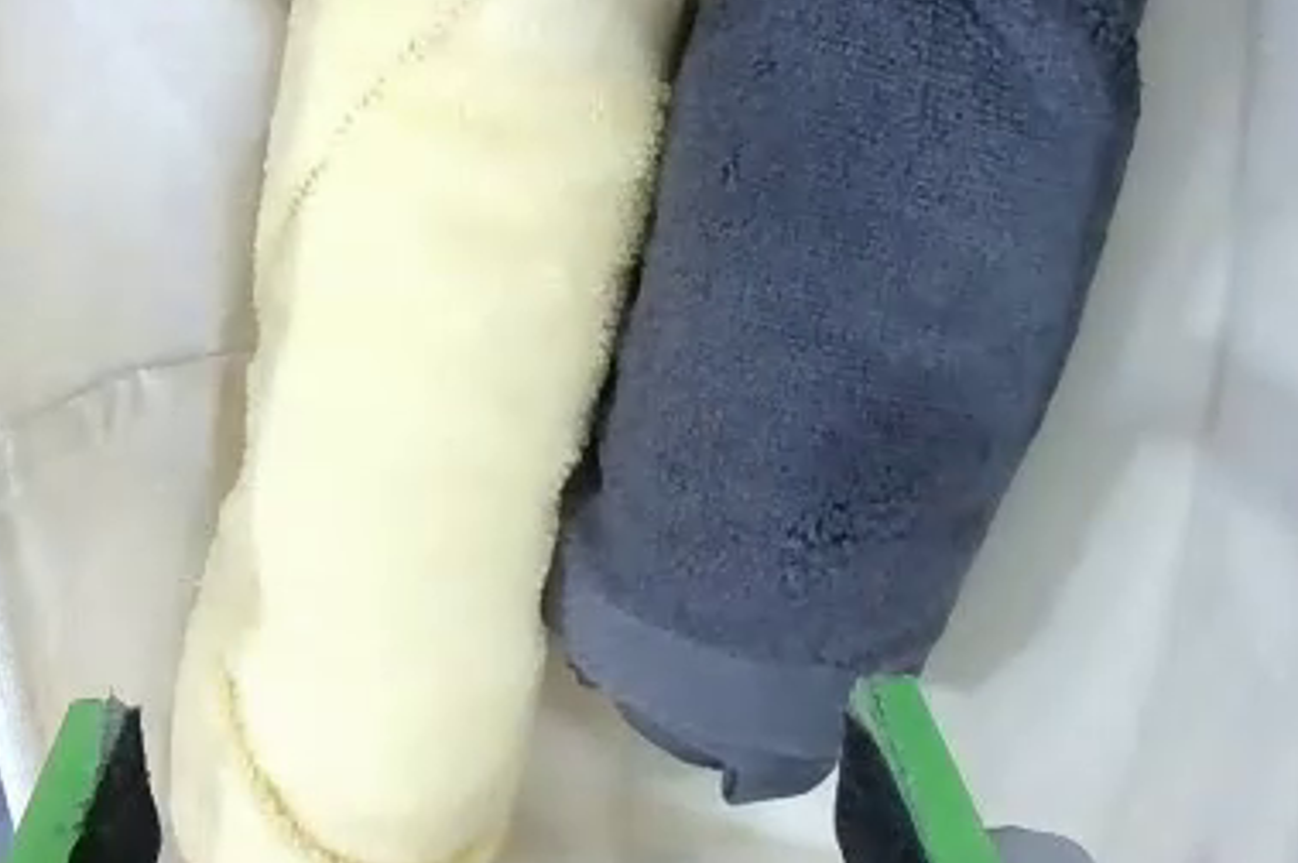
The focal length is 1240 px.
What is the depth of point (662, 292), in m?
0.211
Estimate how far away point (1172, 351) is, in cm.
23.4
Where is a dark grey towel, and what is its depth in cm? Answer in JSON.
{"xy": [875, 220], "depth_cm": 18.4}
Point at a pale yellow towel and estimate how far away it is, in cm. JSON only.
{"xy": [395, 361], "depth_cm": 22.4}
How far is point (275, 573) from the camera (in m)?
0.237
